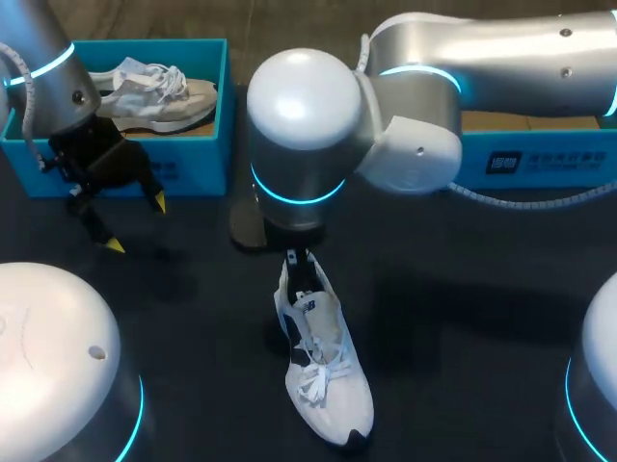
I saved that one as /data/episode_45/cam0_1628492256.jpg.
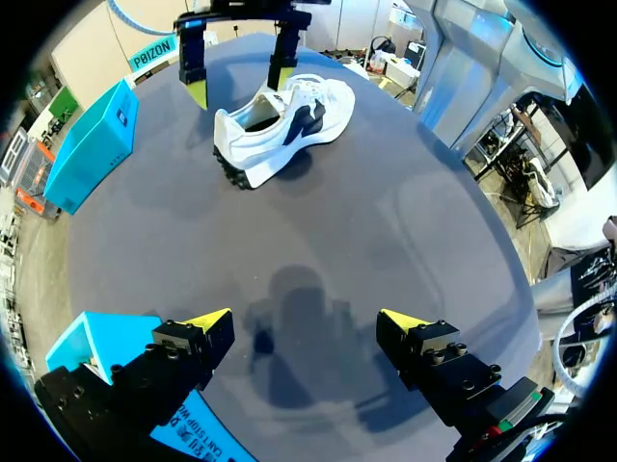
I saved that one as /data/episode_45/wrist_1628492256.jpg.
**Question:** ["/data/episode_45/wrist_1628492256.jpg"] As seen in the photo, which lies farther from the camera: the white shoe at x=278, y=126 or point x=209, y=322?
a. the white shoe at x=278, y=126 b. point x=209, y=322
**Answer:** a

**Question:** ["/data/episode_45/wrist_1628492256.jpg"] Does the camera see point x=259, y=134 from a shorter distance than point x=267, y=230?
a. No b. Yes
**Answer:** b

